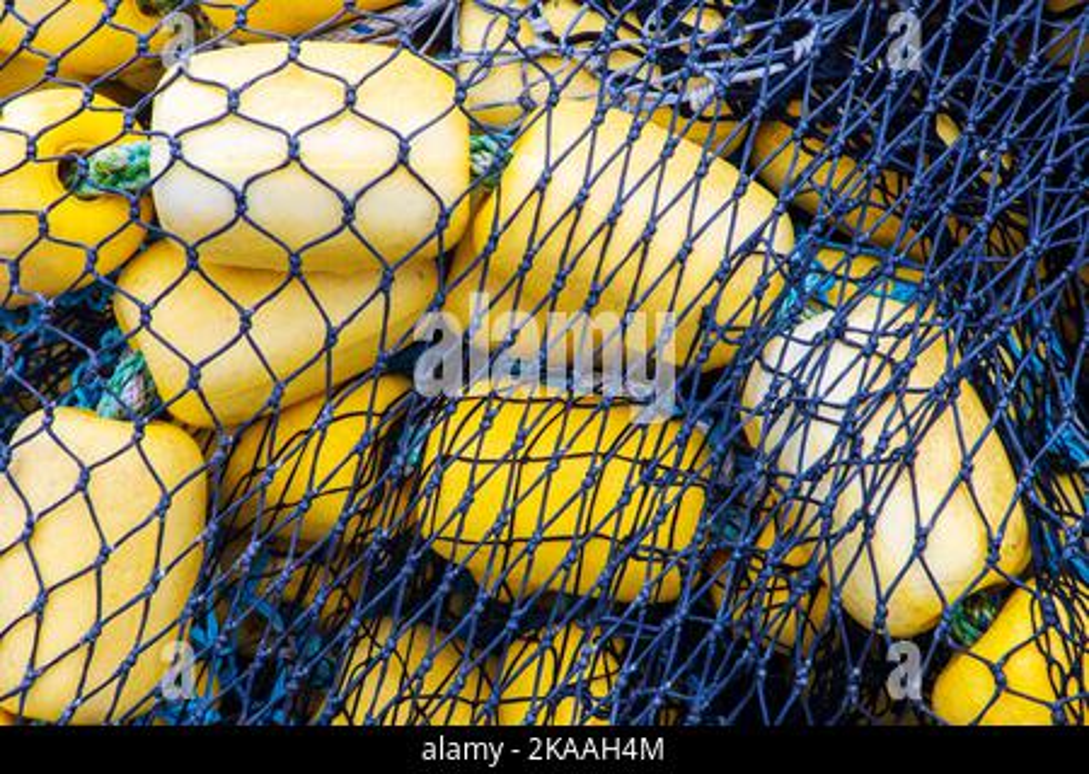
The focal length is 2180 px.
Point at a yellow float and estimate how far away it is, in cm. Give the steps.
Location: (620, 243)
Endpoints: (468, 233), (785, 255)
Apparent size = √((785 − 468)² + (255 − 233)²) = 318 px
True size ≈ 18.5 cm
Depth = focal length × true size / apparent size = 2180 × 18.5 / 318 = 126.8 cm
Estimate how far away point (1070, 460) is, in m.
1.293
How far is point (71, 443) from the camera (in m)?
1.268
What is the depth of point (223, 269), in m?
1.290
